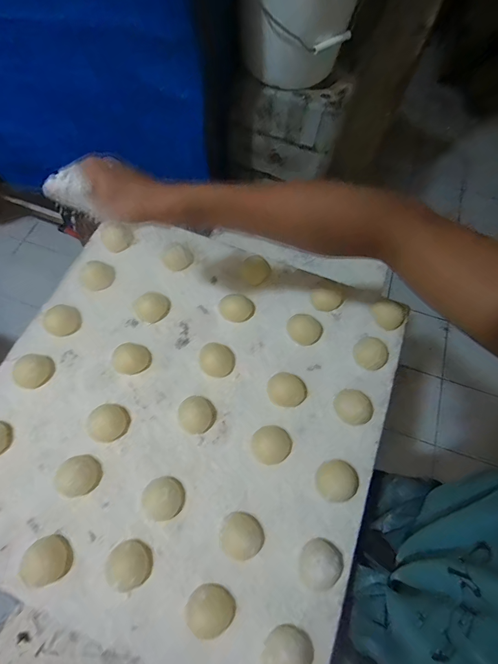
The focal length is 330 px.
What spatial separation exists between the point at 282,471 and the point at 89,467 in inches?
10.25

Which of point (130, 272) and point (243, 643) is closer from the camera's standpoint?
point (243, 643)

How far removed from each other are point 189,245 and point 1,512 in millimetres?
480

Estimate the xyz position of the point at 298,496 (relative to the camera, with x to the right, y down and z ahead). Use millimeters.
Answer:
(67, 223, 441)

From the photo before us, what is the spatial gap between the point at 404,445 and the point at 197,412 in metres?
1.217

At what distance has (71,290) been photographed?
54.9 cm

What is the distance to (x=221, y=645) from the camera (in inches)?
14.86

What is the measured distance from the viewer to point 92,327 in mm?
535

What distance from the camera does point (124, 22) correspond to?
64.2 cm

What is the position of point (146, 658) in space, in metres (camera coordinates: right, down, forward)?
(-0.119, 0.378, 0.378)

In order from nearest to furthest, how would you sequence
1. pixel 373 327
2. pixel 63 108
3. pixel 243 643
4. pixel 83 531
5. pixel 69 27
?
1. pixel 243 643
2. pixel 83 531
3. pixel 373 327
4. pixel 69 27
5. pixel 63 108

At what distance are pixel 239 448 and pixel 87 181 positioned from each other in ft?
1.220

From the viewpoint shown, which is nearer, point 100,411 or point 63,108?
point 100,411

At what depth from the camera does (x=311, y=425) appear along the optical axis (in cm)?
48.1

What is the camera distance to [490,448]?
3.967ft

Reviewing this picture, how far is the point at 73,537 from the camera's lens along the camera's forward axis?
0.421m

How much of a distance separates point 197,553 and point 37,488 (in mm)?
233

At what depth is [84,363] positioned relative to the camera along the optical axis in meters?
0.513

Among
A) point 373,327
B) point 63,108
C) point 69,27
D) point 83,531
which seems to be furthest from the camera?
point 63,108

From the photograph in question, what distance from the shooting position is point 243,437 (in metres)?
0.469

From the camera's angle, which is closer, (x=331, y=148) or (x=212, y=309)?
(x=212, y=309)

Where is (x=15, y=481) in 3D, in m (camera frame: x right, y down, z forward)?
(-0.320, 0.205, 0.446)

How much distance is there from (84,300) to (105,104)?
1.764ft
